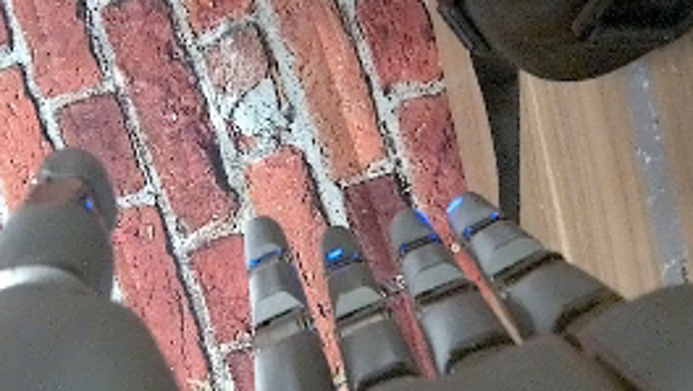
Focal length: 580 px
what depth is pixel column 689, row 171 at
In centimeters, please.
22.6 centimeters.
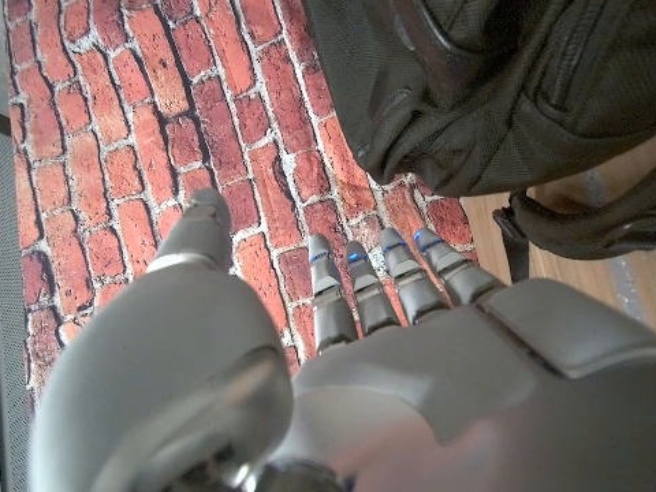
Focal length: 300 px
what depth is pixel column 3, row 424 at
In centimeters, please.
111.1 centimeters.
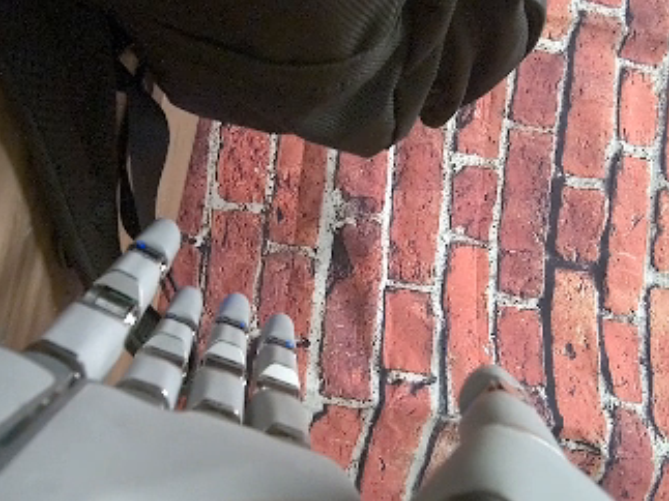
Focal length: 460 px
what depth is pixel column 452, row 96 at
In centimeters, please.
25.0 centimeters.
